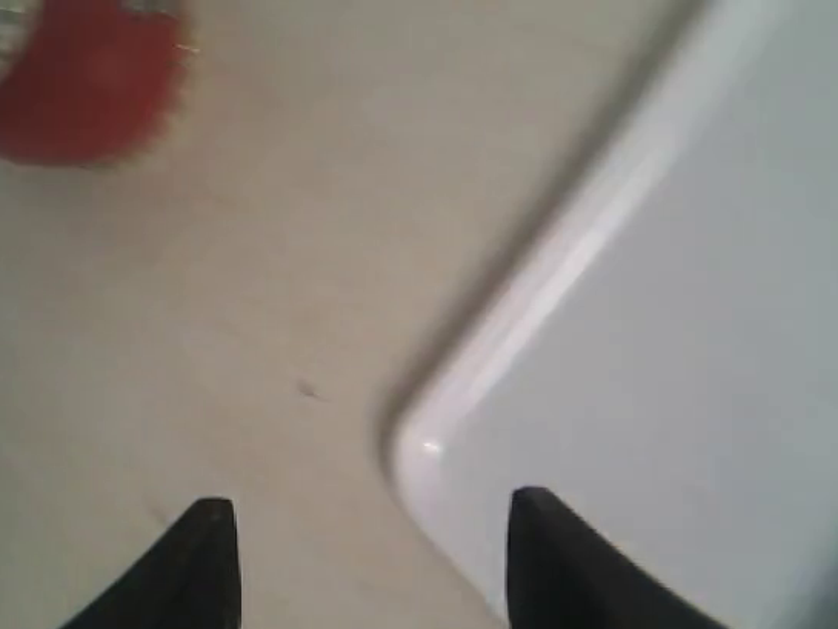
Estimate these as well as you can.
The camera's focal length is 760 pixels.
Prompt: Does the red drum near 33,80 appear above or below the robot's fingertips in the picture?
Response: In the picture, the red drum near 33,80 is above the robot's fingertips.

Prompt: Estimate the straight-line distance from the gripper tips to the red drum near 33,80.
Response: My estimate: 25.7 cm.

